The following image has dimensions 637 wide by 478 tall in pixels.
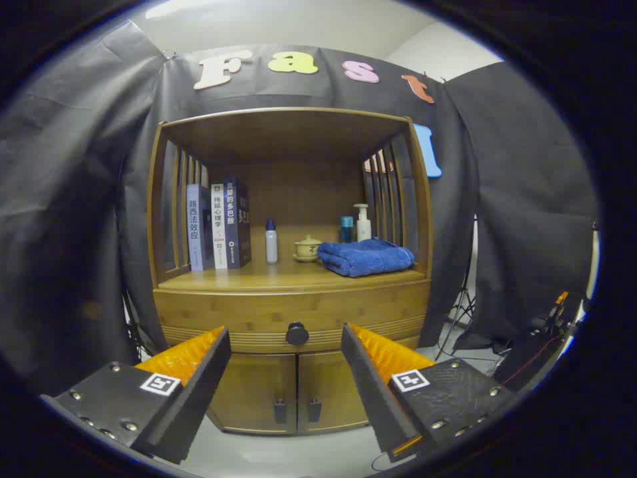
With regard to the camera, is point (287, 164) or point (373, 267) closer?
point (373, 267)

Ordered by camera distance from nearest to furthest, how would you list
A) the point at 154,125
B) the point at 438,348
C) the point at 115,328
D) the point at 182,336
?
1. the point at 182,336
2. the point at 115,328
3. the point at 154,125
4. the point at 438,348

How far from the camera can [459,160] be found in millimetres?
867

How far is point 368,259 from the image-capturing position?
41.2cm

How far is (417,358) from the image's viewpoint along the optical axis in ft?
0.286

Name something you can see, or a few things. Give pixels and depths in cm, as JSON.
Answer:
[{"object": "shut drawer", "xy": [256, 312], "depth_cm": 33.9}, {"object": "blue towel", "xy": [365, 257], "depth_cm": 41.2}, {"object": "cup", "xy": [308, 249], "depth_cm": 60.6}, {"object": "knob", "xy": [296, 333], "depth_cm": 33.1}, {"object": "small bottle", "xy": [271, 242], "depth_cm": 60.9}]

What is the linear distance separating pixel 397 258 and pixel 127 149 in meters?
0.986

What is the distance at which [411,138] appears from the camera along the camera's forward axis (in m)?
0.406

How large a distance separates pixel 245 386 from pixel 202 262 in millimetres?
361

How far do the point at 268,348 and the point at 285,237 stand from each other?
17.40 inches

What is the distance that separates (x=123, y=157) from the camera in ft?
1.659

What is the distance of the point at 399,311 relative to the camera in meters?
0.378

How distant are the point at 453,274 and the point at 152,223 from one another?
3.829ft

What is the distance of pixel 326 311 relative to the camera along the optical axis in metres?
0.356

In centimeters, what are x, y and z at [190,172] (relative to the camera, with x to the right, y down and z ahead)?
(-34.6, -21.8, 50.4)

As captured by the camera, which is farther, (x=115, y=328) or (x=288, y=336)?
(x=115, y=328)

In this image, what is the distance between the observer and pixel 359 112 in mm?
378

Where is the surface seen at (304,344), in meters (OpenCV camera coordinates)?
(-0.019, 0.220, 0.352)
